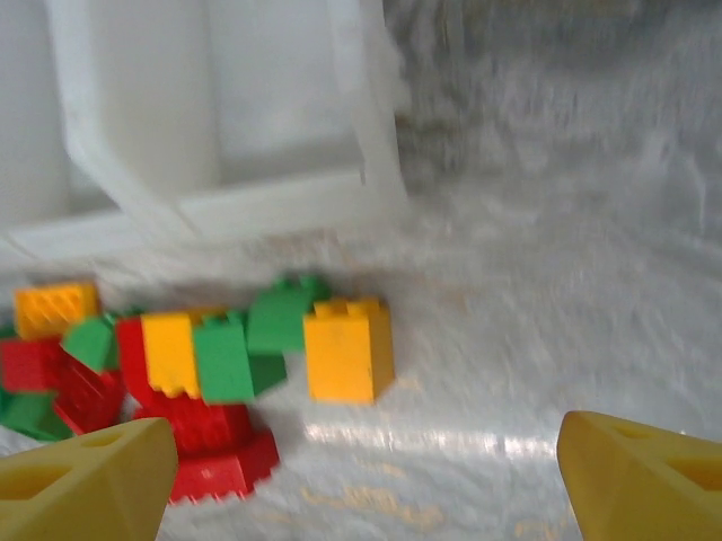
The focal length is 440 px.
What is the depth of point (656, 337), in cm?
17.9
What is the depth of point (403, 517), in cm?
22.1
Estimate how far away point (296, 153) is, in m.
0.228
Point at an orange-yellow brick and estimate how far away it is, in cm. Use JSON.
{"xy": [350, 346], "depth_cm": 19.1}
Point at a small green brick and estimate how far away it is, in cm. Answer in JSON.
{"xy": [279, 309], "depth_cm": 21.0}
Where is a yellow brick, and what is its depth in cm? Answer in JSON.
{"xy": [46, 310], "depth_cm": 28.8}
